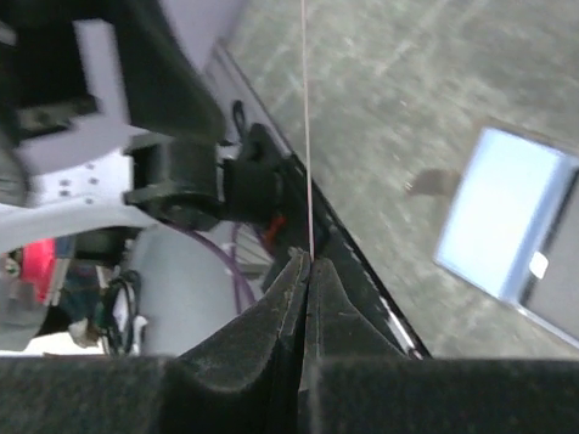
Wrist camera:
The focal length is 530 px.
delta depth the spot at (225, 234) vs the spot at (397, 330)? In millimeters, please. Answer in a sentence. Behind the spot at (397, 330), at a greater camera distance, sits the spot at (225, 234), by 248 mm.
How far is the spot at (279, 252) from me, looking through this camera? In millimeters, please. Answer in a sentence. The depth of the spot at (279, 252) is 542 mm.
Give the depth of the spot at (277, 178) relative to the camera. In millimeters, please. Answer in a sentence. The estimated depth of the spot at (277, 178) from the camera is 543 mm.
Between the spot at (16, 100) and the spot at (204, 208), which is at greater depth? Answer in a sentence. Of the two, the spot at (16, 100) and the spot at (204, 208), the farther is the spot at (204, 208).
